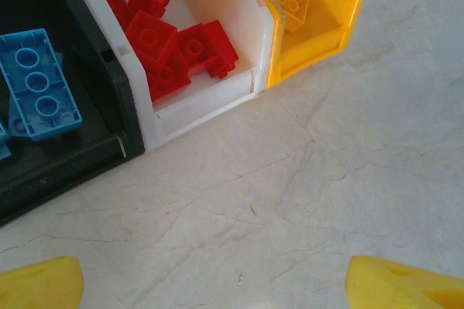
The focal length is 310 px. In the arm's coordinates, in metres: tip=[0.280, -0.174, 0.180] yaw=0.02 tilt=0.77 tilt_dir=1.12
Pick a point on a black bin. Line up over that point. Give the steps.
Black bin: pixel (62, 173)
Where the gripper would land: (130, 243)
Offset right in the image ≈ -0.051 m
Offset up in the image ≈ 0.046 m
Image right, in the arm's axes = (cos(yaw), sin(yaw)) = (cos(0.02), sin(0.02)) = (1.000, 0.020)
Image up, in the arm's axes = (-sin(yaw), cos(yaw)) = (-0.020, 1.000)
Move = offset right × image right + offset up × image up = -0.051 × (1.000, 0.020) + 0.046 × (-0.020, 1.000) = (-0.052, 0.045) m
New position = tip + move = (0.280, -0.174) + (-0.052, 0.045) = (0.228, -0.129) m
Length of the move = √((-0.052)² + 0.045²) = 0.069 m
Lined up before the move (within 0.02 m)? 0.069 ≥ 0.02, so no
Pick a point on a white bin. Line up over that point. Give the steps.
White bin: pixel (228, 17)
Where the gripper would land: (130, 243)
Offset right in the image ≈ 0.063 m
Offset up in the image ≈ 0.184 m
Image right, in the arm's axes = (cos(yaw), sin(yaw)) = (cos(0.02), sin(0.02)) = (1.000, 0.020)
Image up, in the arm's axes = (-sin(yaw), cos(yaw)) = (-0.020, 1.000)
Move = offset right × image right + offset up × image up = 0.063 × (1.000, 0.020) + 0.184 × (-0.020, 1.000) = (0.059, 0.185) m
New position = tip + move = (0.280, -0.174) + (0.059, 0.185) = (0.339, 0.011) m
Length of the move = √(0.059² + 0.185²) = 0.194 m
Lined up before the move (within 0.02 m)? 0.194 ≥ 0.02, so no
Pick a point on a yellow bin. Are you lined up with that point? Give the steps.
Yellow bin: pixel (321, 36)
Where the gripper would land: (130, 243)
Offset right in the image ≈ 0.159 m
Offset up in the image ≈ 0.187 m
Image right, in the arm's axes = (cos(yaw), sin(yaw)) = (cos(0.02), sin(0.02)) = (1.000, 0.020)
Image up, in the arm's axes = (-sin(yaw), cos(yaw)) = (-0.020, 1.000)
Move = offset right × image right + offset up × image up = 0.159 × (1.000, 0.020) + 0.187 × (-0.020, 1.000) = (0.155, 0.190) m
New position = tip + move = (0.280, -0.174) + (0.155, 0.190) = (0.435, 0.016) m
Length of the move = √(0.155² + 0.190²) = 0.245 m
Lined up (within 0.02 m)? 0.245 ≥ 0.02, so no
